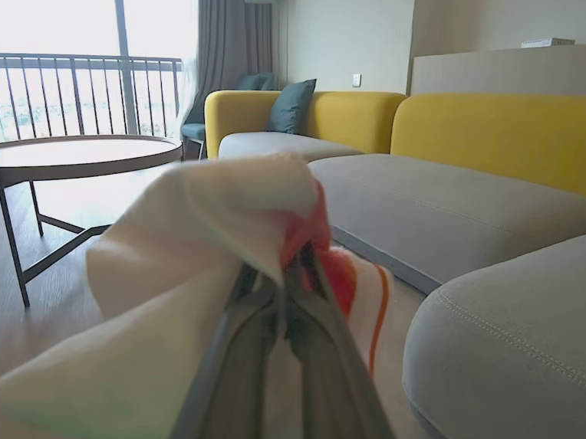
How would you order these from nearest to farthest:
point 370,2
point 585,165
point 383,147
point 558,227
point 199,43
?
point 558,227
point 585,165
point 383,147
point 370,2
point 199,43

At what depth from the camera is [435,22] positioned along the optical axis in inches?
86.90

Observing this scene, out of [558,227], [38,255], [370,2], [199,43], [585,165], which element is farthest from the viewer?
[199,43]

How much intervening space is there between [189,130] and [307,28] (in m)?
1.312

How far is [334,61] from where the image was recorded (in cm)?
278.1

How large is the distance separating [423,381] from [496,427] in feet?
0.443

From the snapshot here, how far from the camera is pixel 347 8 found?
2.559 meters

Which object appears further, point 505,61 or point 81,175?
point 505,61

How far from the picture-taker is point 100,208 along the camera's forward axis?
6.719 ft

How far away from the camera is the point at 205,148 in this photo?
306.1cm

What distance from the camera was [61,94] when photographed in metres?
3.018

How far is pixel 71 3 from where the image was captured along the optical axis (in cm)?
286.0

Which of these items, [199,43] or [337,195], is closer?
[337,195]

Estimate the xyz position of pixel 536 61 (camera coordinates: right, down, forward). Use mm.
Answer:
(1021, -663, 1519)

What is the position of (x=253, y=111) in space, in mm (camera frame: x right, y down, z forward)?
(-300, -818, 2796)

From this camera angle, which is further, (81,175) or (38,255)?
(38,255)

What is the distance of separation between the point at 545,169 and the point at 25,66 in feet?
11.495

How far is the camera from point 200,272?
0.322 feet

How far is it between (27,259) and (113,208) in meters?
0.633

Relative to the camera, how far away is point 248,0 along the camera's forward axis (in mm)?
3185

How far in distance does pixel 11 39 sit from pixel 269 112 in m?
2.046

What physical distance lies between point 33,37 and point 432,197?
128.26 inches

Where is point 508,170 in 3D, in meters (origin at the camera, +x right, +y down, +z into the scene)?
(0.821, -0.188, 1.421)
